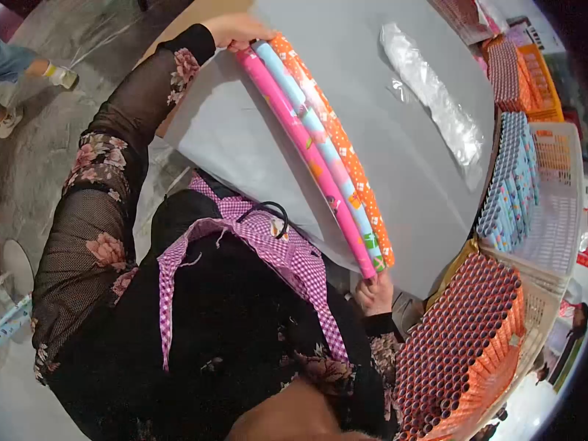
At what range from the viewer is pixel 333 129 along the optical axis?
34.5cm

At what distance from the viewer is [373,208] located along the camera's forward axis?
1.225ft

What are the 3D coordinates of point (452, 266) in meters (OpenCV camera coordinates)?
(0.514, 0.144, 0.586)

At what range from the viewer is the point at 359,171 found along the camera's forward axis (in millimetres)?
360

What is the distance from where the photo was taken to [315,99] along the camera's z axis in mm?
333

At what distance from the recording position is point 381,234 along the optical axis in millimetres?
385

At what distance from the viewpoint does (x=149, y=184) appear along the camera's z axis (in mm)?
742

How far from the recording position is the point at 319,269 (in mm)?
297

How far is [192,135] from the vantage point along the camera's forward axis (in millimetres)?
355

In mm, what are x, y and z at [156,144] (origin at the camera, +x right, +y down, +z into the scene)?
(-524, -299, 728)

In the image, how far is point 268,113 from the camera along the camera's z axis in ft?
1.167
